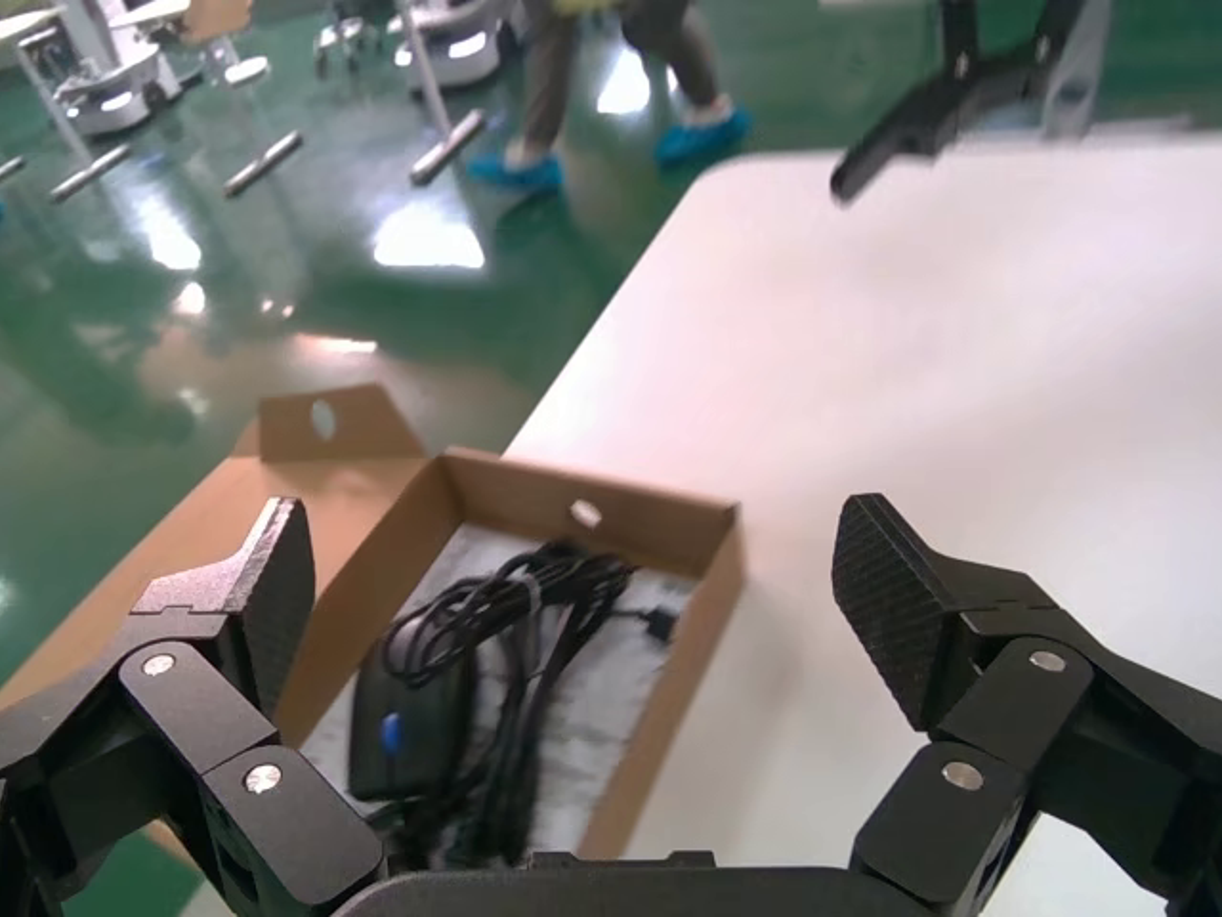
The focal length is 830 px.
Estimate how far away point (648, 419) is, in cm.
53.8
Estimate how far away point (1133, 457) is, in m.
0.41
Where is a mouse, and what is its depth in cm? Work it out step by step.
Position in the image: (413, 721)
Endpoints: (351, 718), (471, 732)
Apparent size = √((471 − 351)² + (732 − 718)²) = 121 px
Real size ≈ 5.5 cm
Depth = focal length × real size ÷ apparent size = 830 × 5.5 ÷ 121 = 37.7 cm
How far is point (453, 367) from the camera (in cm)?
216.7
